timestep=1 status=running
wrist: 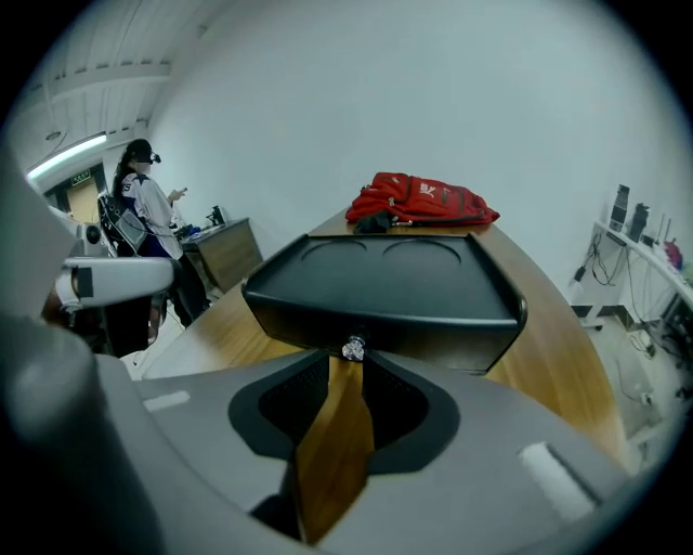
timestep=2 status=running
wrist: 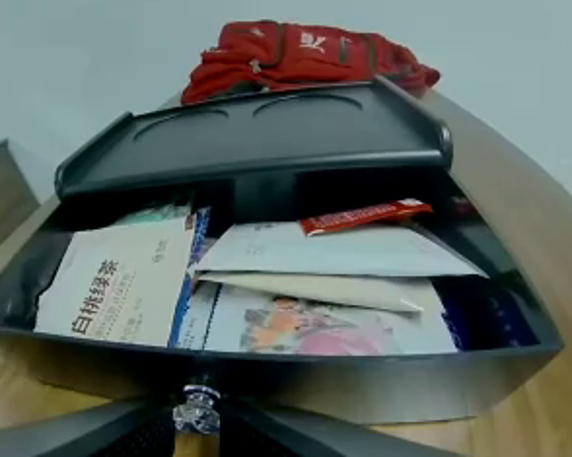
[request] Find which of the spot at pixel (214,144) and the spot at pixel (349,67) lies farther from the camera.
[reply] the spot at pixel (349,67)
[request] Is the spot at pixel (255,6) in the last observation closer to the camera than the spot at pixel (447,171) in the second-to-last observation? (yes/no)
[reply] no
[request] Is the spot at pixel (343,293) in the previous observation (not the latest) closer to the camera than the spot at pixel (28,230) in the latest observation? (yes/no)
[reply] yes
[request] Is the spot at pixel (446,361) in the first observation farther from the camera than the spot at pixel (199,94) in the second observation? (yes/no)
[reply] no
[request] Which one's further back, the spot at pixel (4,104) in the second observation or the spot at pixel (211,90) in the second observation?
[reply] the spot at pixel (4,104) in the second observation
